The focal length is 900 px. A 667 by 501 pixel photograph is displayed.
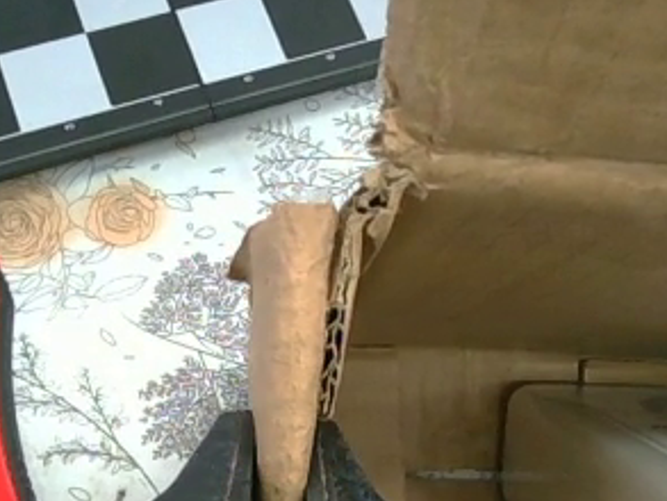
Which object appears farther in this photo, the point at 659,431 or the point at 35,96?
the point at 35,96

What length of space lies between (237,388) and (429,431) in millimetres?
83

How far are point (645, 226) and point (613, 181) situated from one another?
1.5cm

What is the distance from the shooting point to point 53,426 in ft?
1.040

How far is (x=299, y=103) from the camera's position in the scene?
38.4 centimetres

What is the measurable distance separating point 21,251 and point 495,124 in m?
0.268

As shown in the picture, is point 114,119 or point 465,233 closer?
point 465,233

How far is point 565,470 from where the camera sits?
245 millimetres

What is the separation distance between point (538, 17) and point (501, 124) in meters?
0.017

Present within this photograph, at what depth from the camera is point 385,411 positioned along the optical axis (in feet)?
0.904

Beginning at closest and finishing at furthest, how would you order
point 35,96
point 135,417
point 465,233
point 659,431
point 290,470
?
point 290,470, point 465,233, point 659,431, point 135,417, point 35,96

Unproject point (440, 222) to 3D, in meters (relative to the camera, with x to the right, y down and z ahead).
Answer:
(0.016, -0.004, 0.134)

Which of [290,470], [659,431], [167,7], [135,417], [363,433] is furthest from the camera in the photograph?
[167,7]

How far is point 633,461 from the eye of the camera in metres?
0.220

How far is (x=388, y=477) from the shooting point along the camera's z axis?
280 millimetres

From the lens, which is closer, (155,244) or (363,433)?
(363,433)

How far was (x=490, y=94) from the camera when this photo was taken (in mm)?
111

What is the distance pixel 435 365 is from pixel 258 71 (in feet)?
0.493

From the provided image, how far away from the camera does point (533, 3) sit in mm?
100

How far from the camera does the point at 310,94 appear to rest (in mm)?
375

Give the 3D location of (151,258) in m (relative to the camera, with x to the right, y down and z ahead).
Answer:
(-0.071, 0.003, 0.348)

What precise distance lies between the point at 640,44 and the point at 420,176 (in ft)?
0.104

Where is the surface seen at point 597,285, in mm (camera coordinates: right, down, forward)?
(50, 7, 172)
